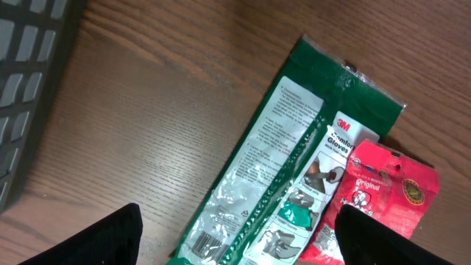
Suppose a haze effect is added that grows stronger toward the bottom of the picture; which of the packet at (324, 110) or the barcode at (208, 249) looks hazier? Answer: the barcode
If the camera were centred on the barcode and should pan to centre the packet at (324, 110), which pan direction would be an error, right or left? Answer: left
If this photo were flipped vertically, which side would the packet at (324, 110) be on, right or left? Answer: right
